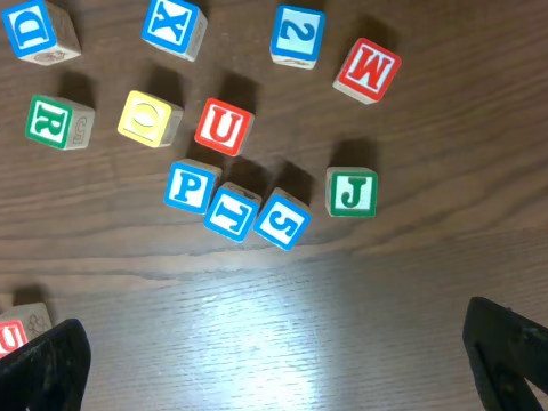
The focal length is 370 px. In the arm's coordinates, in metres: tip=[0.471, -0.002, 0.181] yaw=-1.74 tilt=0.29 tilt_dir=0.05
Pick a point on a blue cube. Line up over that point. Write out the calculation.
Blue cube: at (298, 22)
Spot straight below the gripper: (279, 221)
Offset right in the image ≈ 0.010 m
Offset up in the image ≈ 0.125 m
Image right, in the arm's axes = (cos(yaw), sin(yaw)) = (cos(-1.74), sin(-1.74)) = (-0.168, -0.986)
Image up, in the arm's axes = (-sin(yaw), cos(yaw)) = (0.986, -0.168)
Move = offset right × image right + offset up × image up = 0.010 × (-0.168, -0.986) + 0.125 × (0.986, -0.168) = (0.122, -0.031) m
Goal = tip + move = (0.471, -0.002) + (0.122, -0.031) = (0.593, -0.033) m
Length of the move = √(0.122² + (-0.031)²) = 0.126 m
Lined up to begin with (within 0.02 m)? 0.126 ≥ 0.02, so no
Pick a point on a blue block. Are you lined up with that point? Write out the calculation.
Blue block: at (27, 22)
Spot straight below the gripper: (279, 221)
Offset right in the image ≈ -0.164 m
Offset up in the image ≈ 0.128 m
Image right, in the arm's axes = (cos(yaw), sin(yaw)) = (cos(-1.74), sin(-1.74)) = (-0.168, -0.986)
Image up, in the arm's axes = (-sin(yaw), cos(yaw)) = (0.986, -0.168)
Move = offset right × image right + offset up × image up = -0.164 × (-0.168, -0.986) + 0.128 × (0.986, -0.168) = (0.154, 0.140) m
Goal = tip + move = (0.471, -0.002) + (0.154, 0.140) = (0.625, 0.138) m
Length of the move = √(0.154² + 0.140²) = 0.208 m
Lined up (within 0.02 m)? 0.208 ≥ 0.02, so no
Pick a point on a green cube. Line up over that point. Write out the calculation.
Green cube: at (352, 182)
Spot straight below the gripper: (279, 221)
Offset right in the image ≈ 0.047 m
Offset up in the image ≈ 0.028 m
Image right, in the arm's axes = (cos(yaw), sin(yaw)) = (cos(-1.74), sin(-1.74)) = (-0.168, -0.986)
Image up, in the arm's axes = (-sin(yaw), cos(yaw)) = (0.986, -0.168)
Move = offset right × image right + offset up × image up = 0.047 × (-0.168, -0.986) + 0.028 × (0.986, -0.168) = (0.020, -0.051) m
Goal = tip + move = (0.471, -0.002) + (0.020, -0.051) = (0.491, -0.053) m
Length of the move = √(0.020² + (-0.051)²) = 0.055 m
Lined up to begin with (within 0.02 m)? 0.055 ≥ 0.02, so no
